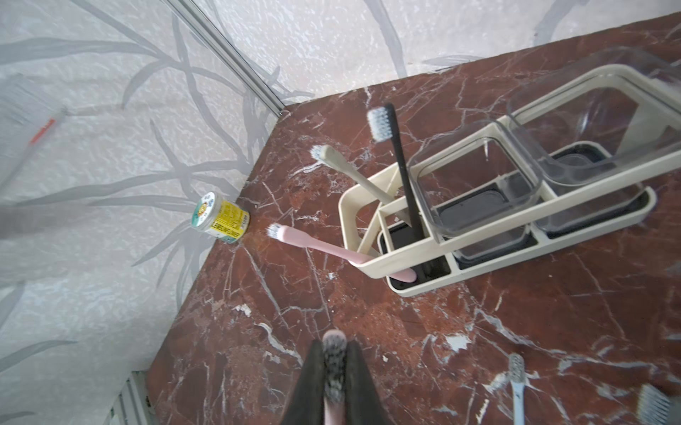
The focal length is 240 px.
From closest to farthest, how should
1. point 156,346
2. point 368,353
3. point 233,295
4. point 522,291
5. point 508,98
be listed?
point 522,291
point 368,353
point 508,98
point 233,295
point 156,346

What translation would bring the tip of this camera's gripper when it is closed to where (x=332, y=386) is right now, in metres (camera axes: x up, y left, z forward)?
(-0.007, 0.000, -0.009)

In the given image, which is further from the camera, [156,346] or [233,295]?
[156,346]

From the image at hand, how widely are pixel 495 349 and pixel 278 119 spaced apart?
2.141 feet

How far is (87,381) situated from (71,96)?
53.4cm

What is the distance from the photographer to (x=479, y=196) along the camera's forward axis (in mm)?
264

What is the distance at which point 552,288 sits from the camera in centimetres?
21.2

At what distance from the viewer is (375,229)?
21.0 centimetres

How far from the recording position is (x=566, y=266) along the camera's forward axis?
0.213 m

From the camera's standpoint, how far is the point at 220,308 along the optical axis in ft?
1.535

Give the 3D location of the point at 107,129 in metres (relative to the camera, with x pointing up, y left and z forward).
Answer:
(0.156, 0.443, 0.471)

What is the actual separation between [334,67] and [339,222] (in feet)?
1.107

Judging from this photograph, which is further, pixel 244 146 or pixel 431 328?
pixel 244 146

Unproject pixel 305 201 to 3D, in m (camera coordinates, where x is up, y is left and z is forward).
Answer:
(0.022, 0.051, 0.458)

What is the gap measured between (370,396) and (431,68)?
0.486 meters

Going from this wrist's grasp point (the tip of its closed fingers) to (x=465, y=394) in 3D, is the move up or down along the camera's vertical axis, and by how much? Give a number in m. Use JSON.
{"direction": "down", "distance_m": 0.102}

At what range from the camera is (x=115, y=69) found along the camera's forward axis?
46.6 cm

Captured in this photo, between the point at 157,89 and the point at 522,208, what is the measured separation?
2.194ft

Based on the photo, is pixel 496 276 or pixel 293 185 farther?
pixel 293 185

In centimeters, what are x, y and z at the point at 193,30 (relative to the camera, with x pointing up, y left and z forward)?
(39.3, 31.6, 54.7)

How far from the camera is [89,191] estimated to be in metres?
0.466

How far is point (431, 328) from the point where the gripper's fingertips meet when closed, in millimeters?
198

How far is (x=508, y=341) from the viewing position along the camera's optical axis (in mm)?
214

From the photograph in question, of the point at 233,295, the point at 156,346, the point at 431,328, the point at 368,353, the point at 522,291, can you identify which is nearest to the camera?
the point at 522,291

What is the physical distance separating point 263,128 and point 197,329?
0.512 meters

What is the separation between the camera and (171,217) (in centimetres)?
57.0

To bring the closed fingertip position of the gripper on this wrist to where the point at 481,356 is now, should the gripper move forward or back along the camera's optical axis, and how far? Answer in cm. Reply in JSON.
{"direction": "forward", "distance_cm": 12.4}
